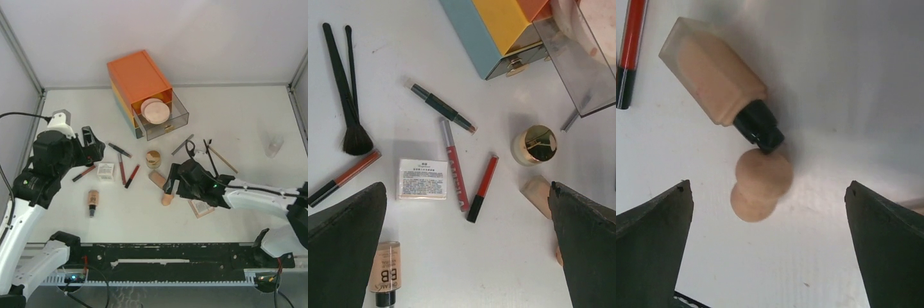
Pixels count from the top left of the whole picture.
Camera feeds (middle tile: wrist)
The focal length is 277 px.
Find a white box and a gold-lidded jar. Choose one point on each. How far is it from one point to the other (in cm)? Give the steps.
White box: pixel (422, 179), depth ~ 32.7 cm
Gold-lidded jar: pixel (535, 144), depth ~ 39.8 cm
Offset across the image ~ 15.7 cm
Depth offset = 39.8 - 32.7 = 7.1 cm
Distance = sqrt(offset across the image**2 + depth offset**2) = sqrt(15.7**2 + 7.1**2) = 17.2 cm
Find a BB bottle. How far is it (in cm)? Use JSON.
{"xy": [384, 272], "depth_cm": 31.3}
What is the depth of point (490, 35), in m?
0.370
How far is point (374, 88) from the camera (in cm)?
38.6
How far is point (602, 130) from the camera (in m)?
0.499
